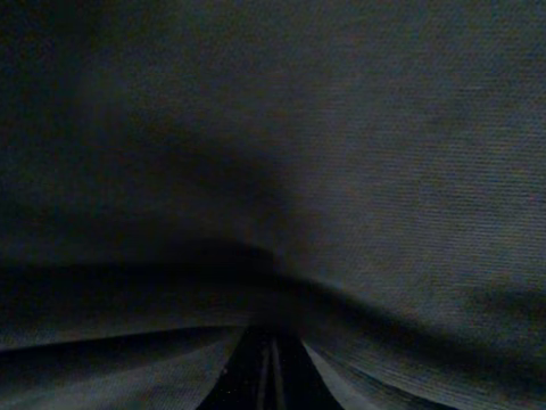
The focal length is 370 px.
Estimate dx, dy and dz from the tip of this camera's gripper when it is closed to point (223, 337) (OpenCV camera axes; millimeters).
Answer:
(-13, 2, 8)

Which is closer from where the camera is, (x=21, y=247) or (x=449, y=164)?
(x=449, y=164)

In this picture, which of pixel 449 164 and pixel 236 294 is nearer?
pixel 449 164

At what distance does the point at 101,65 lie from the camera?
8.4cm

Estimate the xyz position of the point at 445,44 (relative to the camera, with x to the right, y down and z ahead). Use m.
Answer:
(0.033, -0.030, 0.070)

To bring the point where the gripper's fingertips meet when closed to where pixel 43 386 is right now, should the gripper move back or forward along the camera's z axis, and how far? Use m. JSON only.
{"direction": "forward", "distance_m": 0.024}

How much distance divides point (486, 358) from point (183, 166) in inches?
3.47

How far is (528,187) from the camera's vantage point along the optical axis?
0.076m

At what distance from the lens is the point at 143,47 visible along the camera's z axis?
0.081 metres

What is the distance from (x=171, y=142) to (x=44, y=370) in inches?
3.48

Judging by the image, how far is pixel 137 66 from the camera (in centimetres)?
8.3

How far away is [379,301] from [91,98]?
8.6 centimetres

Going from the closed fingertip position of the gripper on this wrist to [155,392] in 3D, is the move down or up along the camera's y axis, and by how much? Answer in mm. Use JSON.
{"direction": "down", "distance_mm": 24}

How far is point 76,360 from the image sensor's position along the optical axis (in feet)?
0.373

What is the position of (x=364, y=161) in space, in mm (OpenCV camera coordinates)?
(20, -10, 82)

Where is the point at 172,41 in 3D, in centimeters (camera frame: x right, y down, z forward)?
(-2.2, -3.5, 7.9)

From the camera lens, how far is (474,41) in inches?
2.71

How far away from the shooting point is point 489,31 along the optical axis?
0.223 feet

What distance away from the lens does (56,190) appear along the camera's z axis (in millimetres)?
98

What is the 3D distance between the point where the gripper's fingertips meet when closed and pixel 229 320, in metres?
0.013

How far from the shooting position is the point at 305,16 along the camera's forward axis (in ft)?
0.236

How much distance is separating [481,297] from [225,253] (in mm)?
63
